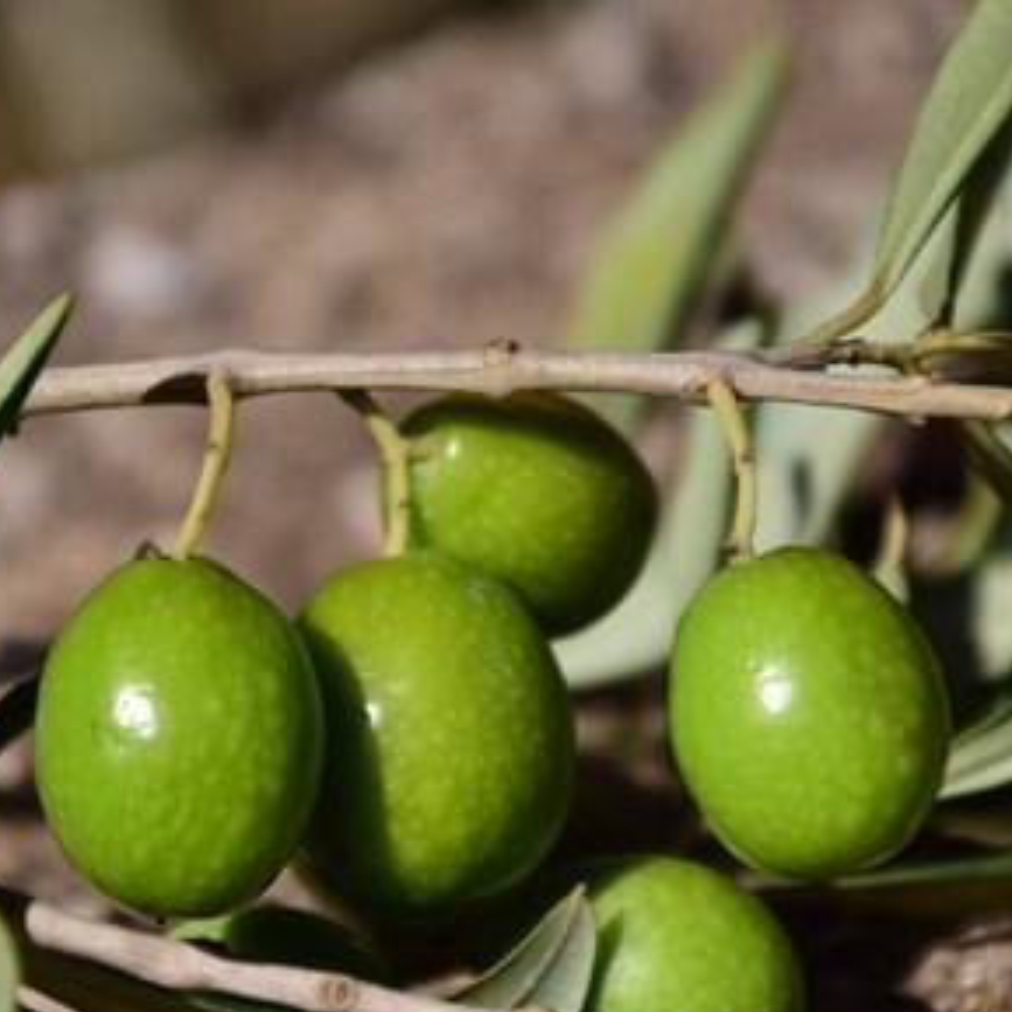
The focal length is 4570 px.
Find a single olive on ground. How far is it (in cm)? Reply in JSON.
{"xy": [176, 737], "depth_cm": 28.4}
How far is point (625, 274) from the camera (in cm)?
39.2
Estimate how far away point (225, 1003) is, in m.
0.297
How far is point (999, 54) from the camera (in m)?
0.312
